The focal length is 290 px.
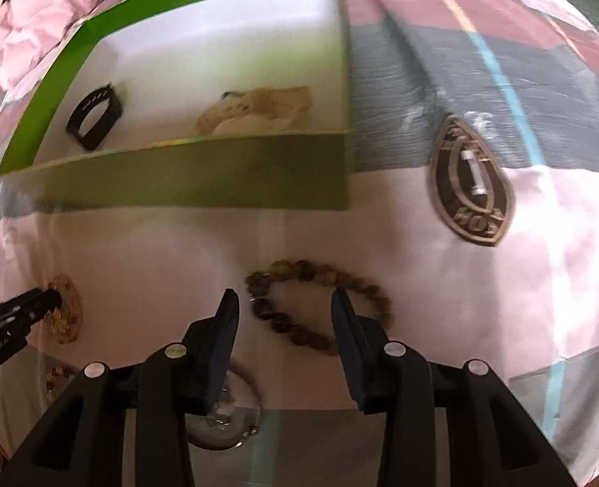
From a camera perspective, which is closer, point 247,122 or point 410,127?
point 247,122

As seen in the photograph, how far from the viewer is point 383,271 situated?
144 millimetres

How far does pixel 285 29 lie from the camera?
20.2cm

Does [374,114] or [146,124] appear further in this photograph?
[146,124]

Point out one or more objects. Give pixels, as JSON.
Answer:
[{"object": "pale bracelet", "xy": [68, 316]}, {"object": "dark brown bead bracelet", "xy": [291, 270]}]

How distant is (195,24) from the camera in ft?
0.68

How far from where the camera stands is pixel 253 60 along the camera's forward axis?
196mm

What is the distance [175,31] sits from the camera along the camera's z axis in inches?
8.38

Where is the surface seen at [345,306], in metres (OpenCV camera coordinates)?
(0.018, 0.025, 0.109)

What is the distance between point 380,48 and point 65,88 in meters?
0.30

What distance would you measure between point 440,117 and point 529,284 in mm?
113

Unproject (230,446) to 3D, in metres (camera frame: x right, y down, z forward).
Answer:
(-0.037, 0.116, 0.130)

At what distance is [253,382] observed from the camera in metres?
0.14

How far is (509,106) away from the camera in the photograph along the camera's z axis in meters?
0.16

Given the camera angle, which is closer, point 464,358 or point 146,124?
point 464,358

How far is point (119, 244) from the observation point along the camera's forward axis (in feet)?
0.56

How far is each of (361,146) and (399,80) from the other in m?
0.07

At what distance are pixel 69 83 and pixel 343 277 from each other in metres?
0.31
